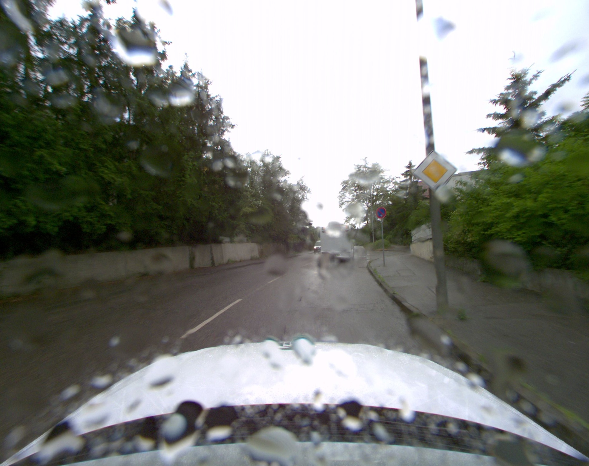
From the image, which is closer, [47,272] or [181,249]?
[47,272]

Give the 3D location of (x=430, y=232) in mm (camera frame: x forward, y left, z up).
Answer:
(14685, -7226, 21)

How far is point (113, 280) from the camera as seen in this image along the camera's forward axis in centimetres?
1022

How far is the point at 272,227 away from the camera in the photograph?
2907 cm

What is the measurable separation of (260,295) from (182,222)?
26.6ft

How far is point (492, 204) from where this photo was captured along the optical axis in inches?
273

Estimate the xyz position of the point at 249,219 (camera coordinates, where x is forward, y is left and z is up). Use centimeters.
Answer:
(2664, 450, 128)

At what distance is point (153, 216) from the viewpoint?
11.9m

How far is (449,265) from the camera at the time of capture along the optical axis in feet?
39.2

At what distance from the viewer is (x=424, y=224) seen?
1578cm

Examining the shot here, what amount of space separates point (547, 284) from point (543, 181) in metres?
2.28

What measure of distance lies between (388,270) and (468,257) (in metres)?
2.98

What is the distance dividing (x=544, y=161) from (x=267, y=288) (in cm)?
833

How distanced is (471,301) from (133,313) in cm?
747

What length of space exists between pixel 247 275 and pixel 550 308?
10.1m

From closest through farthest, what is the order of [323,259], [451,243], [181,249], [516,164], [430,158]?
1. [430,158]
2. [516,164]
3. [451,243]
4. [181,249]
5. [323,259]

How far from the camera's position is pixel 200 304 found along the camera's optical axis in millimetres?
6785

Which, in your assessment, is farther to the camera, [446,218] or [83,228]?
[446,218]

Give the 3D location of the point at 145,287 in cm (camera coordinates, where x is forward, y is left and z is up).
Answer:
(913, 517, -186)

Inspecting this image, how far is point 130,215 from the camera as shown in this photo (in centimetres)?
1029

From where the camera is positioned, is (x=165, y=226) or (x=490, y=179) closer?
(x=490, y=179)

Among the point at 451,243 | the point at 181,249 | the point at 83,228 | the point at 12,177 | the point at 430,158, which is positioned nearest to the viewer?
the point at 430,158

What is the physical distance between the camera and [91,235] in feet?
27.7
